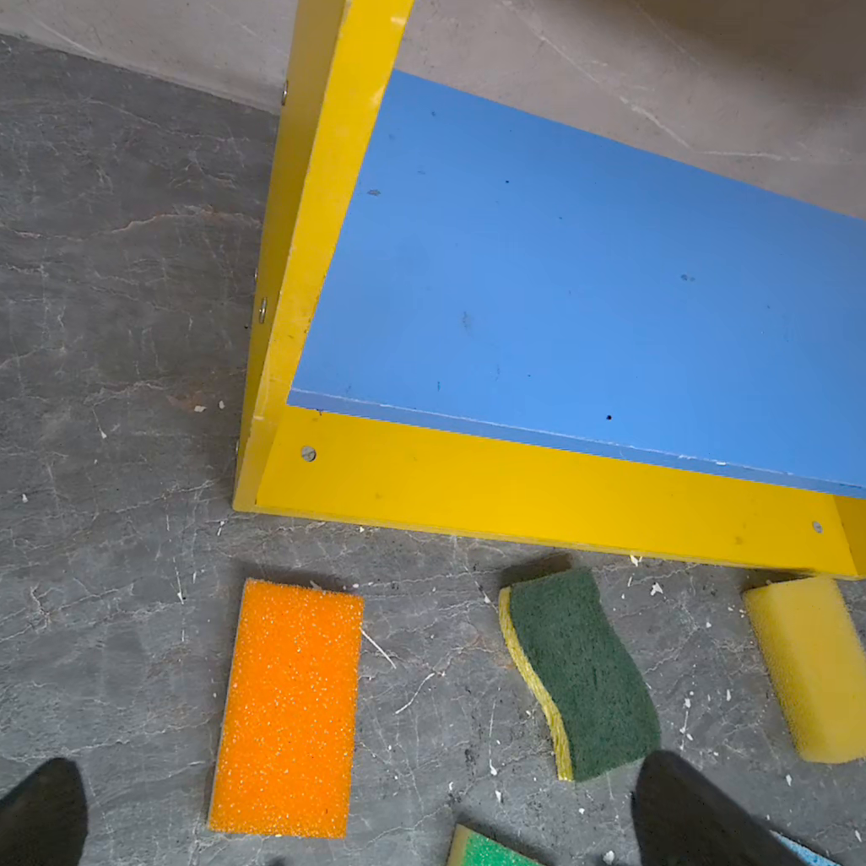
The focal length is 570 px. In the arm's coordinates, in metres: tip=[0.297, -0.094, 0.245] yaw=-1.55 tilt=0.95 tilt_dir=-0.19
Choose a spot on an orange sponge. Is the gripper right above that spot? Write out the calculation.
Orange sponge: pixel (290, 708)
Where the gripper would land: (244, 776)
Error right in the image ≈ 0.022 m
Error up in the image ≈ 0.030 m
Image right, in the arm's axes = (cos(yaw), sin(yaw)) = (cos(-1.55), sin(-1.55)) = (0.021, -1.000)
Image up, in the arm's axes = (-sin(yaw), cos(yaw)) = (1.000, 0.021)
Move = error right · image right + error up · image up = 0.022 · (0.021, -1.000) + 0.030 · (1.000, 0.021) = (0.030, -0.021) m
Target = tip + move = (0.297, -0.094) + (0.030, -0.021) = (0.327, -0.115) m
Distance to move = √(0.030² + (-0.021)²) = 0.037 m
Lined up (within 0.02 m)? 0.037 ≥ 0.02, so no
